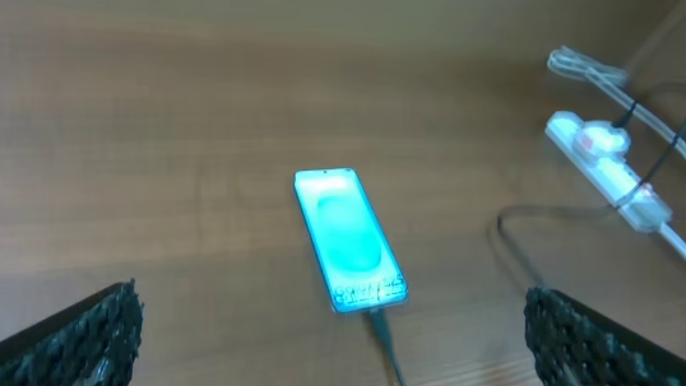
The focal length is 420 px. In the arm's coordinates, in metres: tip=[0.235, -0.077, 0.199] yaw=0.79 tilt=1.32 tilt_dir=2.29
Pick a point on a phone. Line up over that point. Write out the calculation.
Phone: pixel (364, 279)
Where the gripper would land: below the image
Offset right in the image ≈ 0.076 m
Offset up in the image ≈ 0.148 m
Image right, in the arm's axes = (cos(yaw), sin(yaw)) = (cos(0.79), sin(0.79)) = (0.704, 0.710)
Image up, in the arm's axes = (-sin(yaw), cos(yaw)) = (-0.710, 0.704)
Move = offset right × image right + offset up × image up = 0.076 × (0.704, 0.710) + 0.148 × (-0.710, 0.704) = (-0.052, 0.158) m
New position = tip + move = (0.235, -0.077) + (-0.052, 0.158) = (0.183, 0.081) m
Distance to move = √((-0.052)² + 0.158²) = 0.166 m
Lined up before moving (within 0.02 m)? 0.166 ≥ 0.02, so no
